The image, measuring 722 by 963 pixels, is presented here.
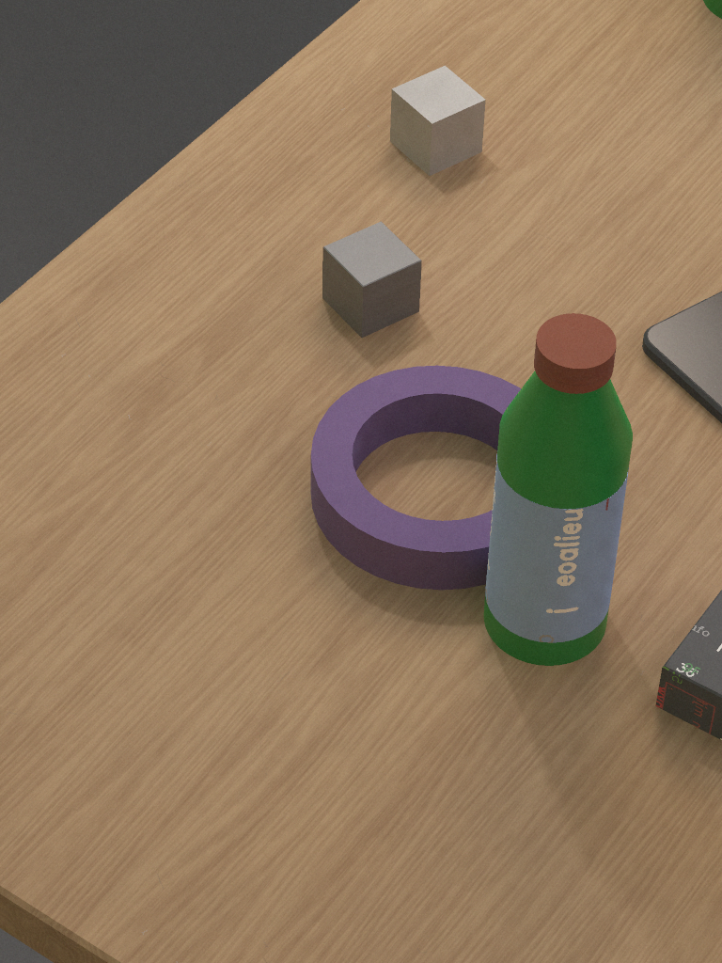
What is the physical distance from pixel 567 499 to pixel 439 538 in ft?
0.332

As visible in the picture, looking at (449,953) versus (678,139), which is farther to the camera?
(678,139)

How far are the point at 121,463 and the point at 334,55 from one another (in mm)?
310

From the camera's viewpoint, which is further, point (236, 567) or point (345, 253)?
point (345, 253)

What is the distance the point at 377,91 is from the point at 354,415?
26.0cm

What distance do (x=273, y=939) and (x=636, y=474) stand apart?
28.9cm

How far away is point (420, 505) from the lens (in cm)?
110.3

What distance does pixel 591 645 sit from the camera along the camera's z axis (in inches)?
41.13

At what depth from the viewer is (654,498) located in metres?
1.108

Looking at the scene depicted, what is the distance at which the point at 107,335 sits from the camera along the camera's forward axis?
1172 mm

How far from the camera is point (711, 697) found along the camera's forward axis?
39.51 inches

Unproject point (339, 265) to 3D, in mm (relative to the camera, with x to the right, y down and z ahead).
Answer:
(-10, -99, 1162)

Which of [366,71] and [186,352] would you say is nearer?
[186,352]

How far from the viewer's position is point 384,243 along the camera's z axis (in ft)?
3.841

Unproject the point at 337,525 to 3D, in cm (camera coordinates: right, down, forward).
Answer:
(-1.0, 1.9, 107.2)

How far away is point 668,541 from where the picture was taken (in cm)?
109.1

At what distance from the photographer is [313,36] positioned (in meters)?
2.464
